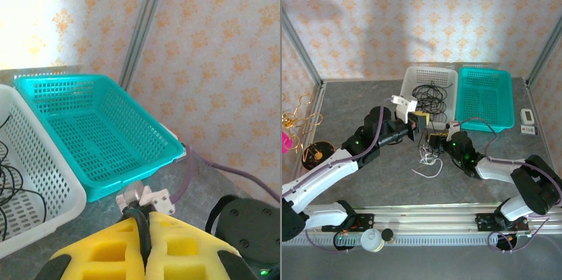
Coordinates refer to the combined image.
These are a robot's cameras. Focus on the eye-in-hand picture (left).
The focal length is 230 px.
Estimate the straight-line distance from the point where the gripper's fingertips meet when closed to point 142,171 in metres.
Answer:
0.334

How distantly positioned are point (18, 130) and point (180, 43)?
0.519m

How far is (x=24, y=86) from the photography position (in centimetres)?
53.4

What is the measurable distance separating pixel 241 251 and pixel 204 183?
18.57 inches

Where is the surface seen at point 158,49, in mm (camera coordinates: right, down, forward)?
(61, -298, 757)

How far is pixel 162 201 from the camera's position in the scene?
210mm

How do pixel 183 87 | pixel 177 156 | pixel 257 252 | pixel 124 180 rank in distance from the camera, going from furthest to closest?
pixel 183 87, pixel 177 156, pixel 124 180, pixel 257 252

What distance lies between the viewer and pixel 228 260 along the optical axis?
5.8cm

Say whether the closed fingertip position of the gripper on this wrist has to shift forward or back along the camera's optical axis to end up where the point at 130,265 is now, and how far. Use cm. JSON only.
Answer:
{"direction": "back", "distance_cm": 3.6}

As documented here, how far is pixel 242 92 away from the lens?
62.9 cm

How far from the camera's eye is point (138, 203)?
0.212m

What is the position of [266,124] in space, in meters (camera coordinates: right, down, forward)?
(0.347, -0.041, 0.614)

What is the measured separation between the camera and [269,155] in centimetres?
63.0

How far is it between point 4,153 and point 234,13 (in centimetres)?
64.2

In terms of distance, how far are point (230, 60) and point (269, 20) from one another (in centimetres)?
12.5

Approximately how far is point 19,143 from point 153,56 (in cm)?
51.5

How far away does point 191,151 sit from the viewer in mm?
719

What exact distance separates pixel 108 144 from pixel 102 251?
54.2 centimetres

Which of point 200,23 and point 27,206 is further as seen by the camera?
point 200,23

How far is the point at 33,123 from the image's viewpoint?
43.0 cm

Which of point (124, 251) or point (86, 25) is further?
point (86, 25)

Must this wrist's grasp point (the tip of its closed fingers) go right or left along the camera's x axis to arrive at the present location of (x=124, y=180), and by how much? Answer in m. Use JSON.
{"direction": "left", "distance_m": 0.031}

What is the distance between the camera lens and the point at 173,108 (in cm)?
79.0

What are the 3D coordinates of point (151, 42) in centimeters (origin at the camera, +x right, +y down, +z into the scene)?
(4.0, -32.4, 76.3)

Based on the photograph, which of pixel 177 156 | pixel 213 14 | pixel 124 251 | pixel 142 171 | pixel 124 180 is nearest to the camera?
pixel 124 251

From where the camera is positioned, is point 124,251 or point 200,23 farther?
point 200,23

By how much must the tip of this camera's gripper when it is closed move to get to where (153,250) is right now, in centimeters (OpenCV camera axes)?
(-0.1, -0.4, -2.9)
